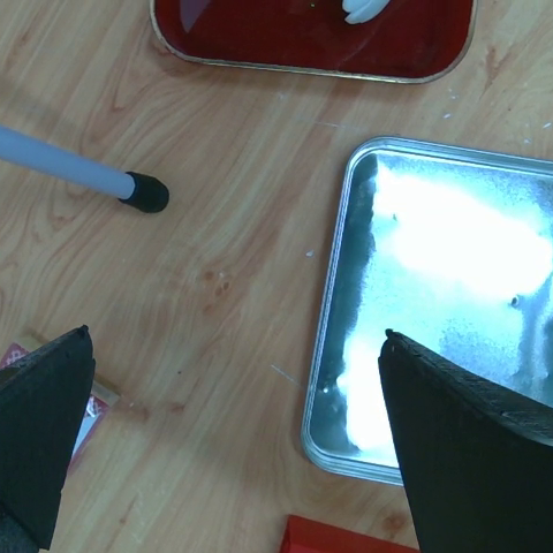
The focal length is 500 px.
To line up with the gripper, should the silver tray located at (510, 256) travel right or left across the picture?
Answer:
left
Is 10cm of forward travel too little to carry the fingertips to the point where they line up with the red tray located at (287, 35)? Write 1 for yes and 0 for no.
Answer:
1
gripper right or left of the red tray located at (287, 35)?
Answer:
left
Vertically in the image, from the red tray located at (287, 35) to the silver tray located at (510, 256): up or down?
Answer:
down
